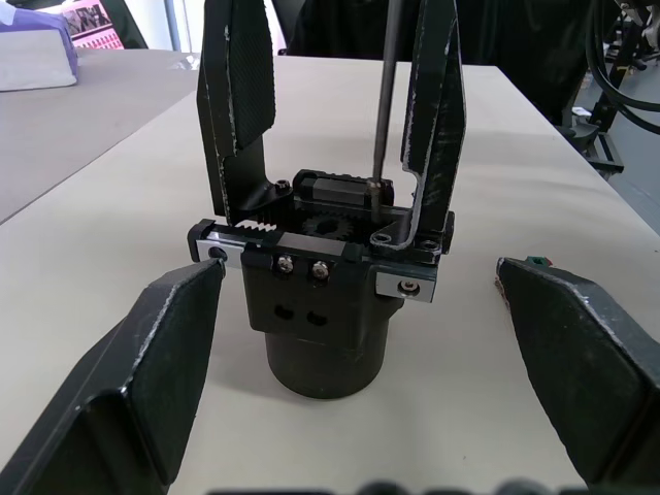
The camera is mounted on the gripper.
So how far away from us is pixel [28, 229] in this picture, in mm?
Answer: 251 millimeters.
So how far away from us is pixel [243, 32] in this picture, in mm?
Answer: 93 millimeters.
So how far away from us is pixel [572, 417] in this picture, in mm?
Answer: 72 millimeters.
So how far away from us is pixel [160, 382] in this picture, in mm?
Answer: 65 millimeters.
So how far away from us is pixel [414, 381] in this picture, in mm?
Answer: 153 millimeters.
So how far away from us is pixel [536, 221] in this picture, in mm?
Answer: 246 millimeters.
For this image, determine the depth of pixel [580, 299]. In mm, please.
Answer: 71 millimeters.
